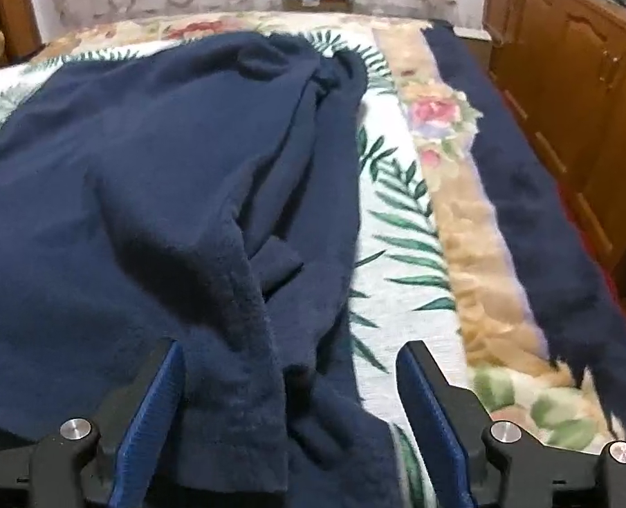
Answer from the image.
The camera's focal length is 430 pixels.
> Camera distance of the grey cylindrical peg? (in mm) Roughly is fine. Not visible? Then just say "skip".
skip
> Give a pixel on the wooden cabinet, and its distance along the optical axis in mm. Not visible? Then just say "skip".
column 618, row 86, 938 mm
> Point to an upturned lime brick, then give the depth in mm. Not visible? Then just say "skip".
skip
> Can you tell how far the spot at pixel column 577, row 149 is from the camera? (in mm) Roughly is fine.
1225
